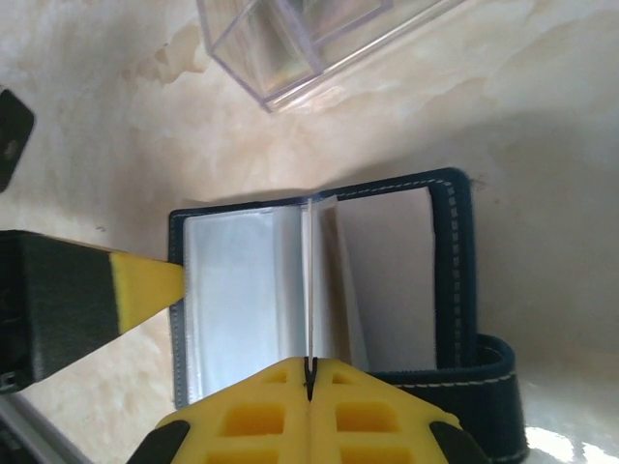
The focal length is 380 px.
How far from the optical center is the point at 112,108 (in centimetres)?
24.4

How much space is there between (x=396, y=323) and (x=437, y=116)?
0.228 ft

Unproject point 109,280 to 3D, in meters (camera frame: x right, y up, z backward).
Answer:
(-0.085, -0.019, -0.161)

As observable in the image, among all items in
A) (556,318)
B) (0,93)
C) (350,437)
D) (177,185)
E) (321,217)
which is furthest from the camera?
(177,185)

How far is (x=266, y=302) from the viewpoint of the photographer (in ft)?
0.483

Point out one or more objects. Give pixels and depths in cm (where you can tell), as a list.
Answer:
- clear box (291, 43)
- card holder (452, 262): 11.7 cm

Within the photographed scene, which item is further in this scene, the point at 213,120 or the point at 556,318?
the point at 213,120

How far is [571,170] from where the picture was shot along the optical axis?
0.103 metres

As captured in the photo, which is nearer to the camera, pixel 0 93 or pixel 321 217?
pixel 321 217

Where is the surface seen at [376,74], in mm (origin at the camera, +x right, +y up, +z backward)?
(24, 58, -136)

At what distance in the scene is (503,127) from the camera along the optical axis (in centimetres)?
11.3

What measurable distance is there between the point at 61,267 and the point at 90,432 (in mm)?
200

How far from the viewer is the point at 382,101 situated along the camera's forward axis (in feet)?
0.443

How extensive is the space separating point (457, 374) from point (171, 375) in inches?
6.98

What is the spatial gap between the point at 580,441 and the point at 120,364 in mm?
251

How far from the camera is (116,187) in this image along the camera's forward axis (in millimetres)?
244

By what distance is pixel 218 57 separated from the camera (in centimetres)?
18.4

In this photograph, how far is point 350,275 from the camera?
0.446 ft
